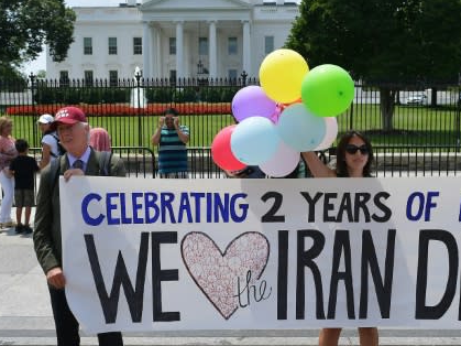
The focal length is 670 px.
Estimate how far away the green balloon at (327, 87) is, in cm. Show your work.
Opposite edges: (301, 90), (354, 90)
Real span ≈ 30.5 cm
Span in pixels = 354 − 301 = 53 px
Distance from the camera = focal length × real span ÷ span in pixels = 670 × 30.5 ÷ 53 = 385.6 cm
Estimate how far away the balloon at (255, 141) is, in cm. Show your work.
Opposite edges: (230, 141), (280, 141)
Real span ≈ 29.3 cm
Span in pixels = 280 − 230 = 50 px
Distance from the camera = focal length × real span ÷ span in pixels = 670 × 29.3 ÷ 50 = 392.6 cm
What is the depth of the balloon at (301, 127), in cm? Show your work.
Opposite edges: (280, 114), (321, 142)
Real span ≈ 29.4 cm
Span in pixels = √((321 − 280)² + (142 − 114)²) = 50 px
Distance from the camera = focal length × real span ÷ span in pixels = 670 × 29.4 ÷ 50 = 394.0 cm
